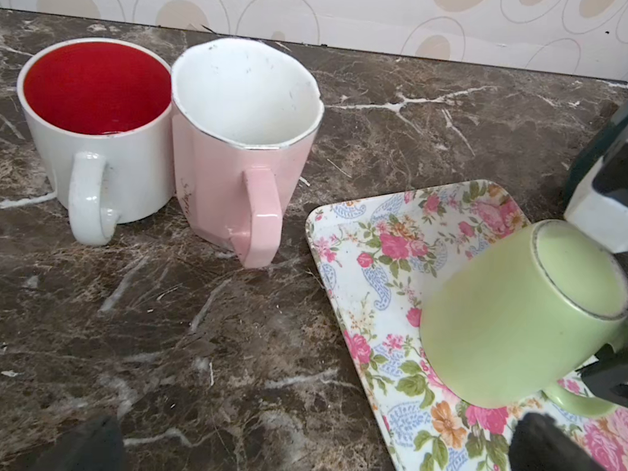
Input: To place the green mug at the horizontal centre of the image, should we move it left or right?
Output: Left.
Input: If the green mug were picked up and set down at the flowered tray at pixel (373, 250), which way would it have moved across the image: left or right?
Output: Left.
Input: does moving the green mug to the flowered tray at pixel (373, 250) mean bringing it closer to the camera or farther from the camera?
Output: Farther.
